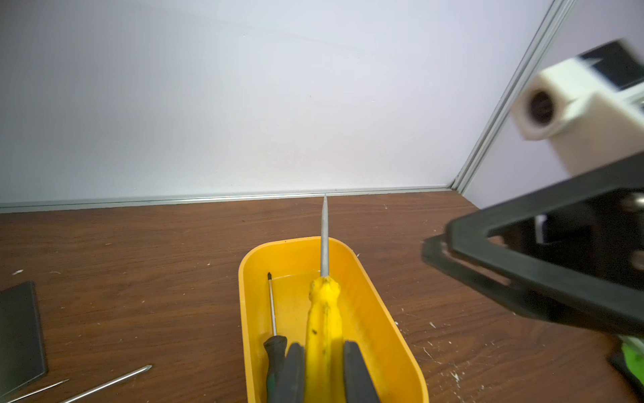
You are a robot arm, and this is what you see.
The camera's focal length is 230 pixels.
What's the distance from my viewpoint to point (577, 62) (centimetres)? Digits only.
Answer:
12.6
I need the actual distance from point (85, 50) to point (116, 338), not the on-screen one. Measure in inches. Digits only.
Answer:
15.0
